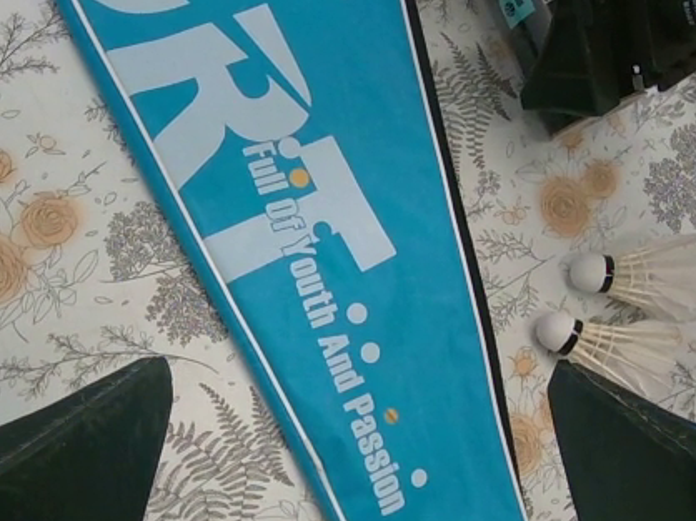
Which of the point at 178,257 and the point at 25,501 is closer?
the point at 25,501

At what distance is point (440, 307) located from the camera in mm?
395

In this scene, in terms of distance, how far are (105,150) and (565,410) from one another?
309 mm

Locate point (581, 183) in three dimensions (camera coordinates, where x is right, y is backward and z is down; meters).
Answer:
(0.170, -0.473, -0.055)

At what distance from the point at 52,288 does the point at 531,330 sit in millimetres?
296

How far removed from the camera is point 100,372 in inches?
13.66

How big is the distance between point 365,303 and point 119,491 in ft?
0.879

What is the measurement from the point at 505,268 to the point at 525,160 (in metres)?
0.081

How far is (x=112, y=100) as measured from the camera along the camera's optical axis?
0.366m

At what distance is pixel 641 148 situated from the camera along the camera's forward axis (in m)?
0.498

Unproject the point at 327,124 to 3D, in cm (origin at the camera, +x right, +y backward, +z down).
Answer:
(-1.2, -40.0, -8.2)

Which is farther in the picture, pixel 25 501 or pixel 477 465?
pixel 477 465

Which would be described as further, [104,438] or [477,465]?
[477,465]

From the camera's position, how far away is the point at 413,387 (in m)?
0.380

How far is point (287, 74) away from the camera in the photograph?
1.307 feet

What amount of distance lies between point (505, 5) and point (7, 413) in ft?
1.280

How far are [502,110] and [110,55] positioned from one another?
257mm

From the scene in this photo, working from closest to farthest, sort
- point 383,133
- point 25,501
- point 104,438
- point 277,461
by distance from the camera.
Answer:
1. point 25,501
2. point 104,438
3. point 277,461
4. point 383,133

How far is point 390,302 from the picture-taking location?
38.7 centimetres

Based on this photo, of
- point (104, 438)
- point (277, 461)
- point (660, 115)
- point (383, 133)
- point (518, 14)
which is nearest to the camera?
point (104, 438)

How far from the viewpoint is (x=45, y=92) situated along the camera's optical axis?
36.7cm

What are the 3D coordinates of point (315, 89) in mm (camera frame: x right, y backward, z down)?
(-19, -402, -103)

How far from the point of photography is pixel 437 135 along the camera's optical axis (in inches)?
16.35
